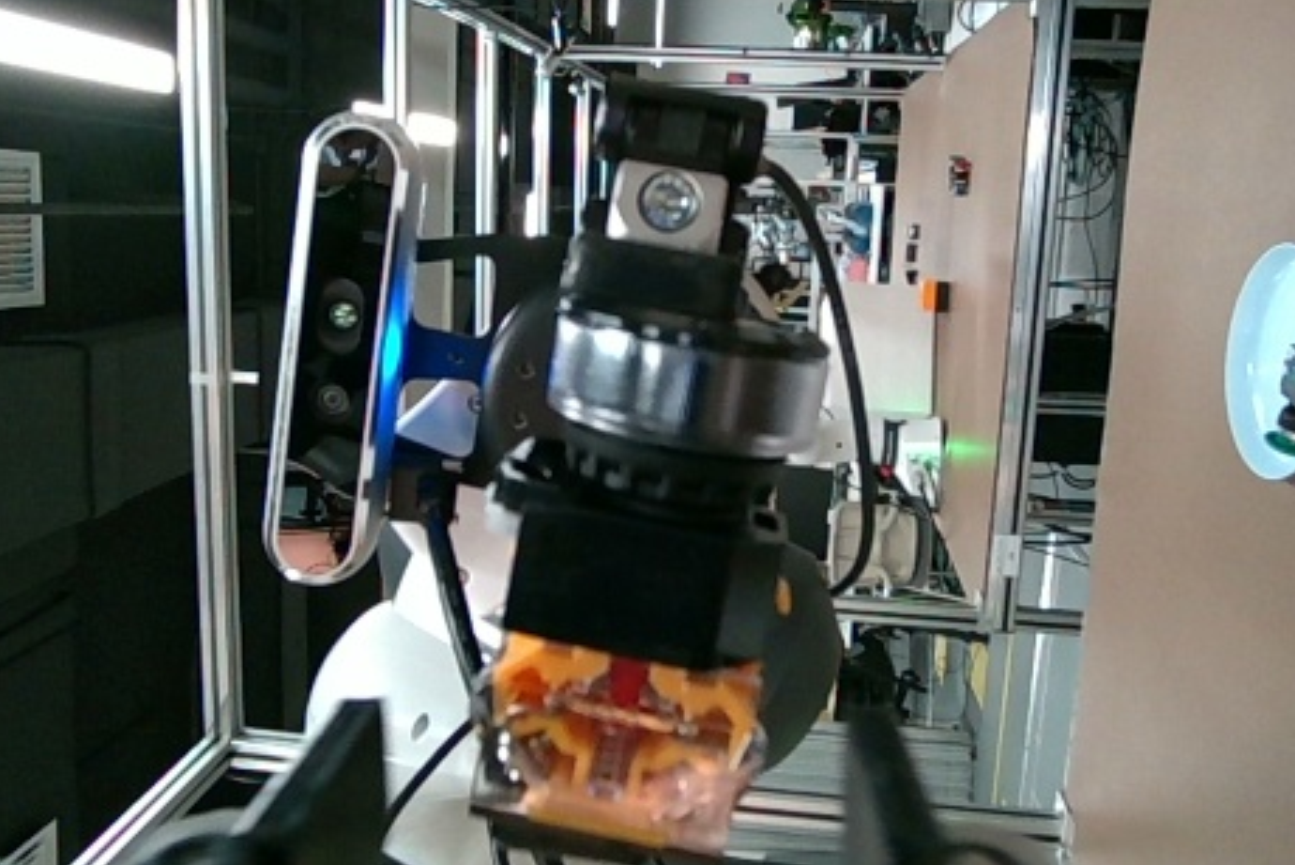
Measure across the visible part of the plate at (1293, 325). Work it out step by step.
Physical size ≈ 18.1 cm
Edges: (1290, 243), (1290, 477)
Size in the image = 477 - 243 = 234 px
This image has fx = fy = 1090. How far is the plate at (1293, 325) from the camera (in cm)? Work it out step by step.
Depth = focal length * physical size / size in the image = 1090 * 18.1 / 234 = 84.3 cm
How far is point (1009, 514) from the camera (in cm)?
207.1
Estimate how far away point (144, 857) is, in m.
0.113
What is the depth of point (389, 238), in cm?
27.2
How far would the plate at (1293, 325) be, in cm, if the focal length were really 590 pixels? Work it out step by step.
Depth = focal length * physical size / size in the image = 590 * 18.1 / 234 = 45.6 cm
